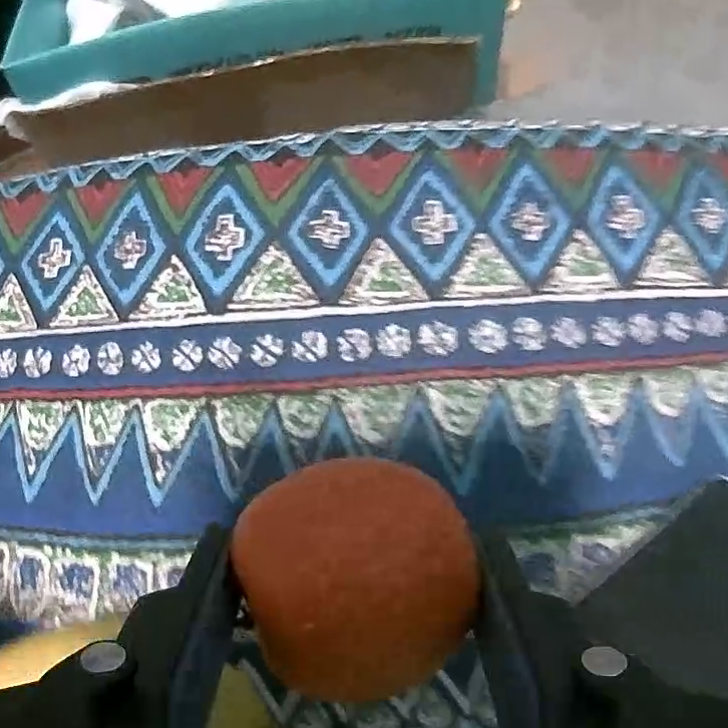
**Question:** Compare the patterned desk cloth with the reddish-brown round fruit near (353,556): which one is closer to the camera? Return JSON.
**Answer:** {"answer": "reddish-brown round fruit"}

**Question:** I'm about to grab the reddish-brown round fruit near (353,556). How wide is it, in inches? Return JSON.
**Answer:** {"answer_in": 1.5}

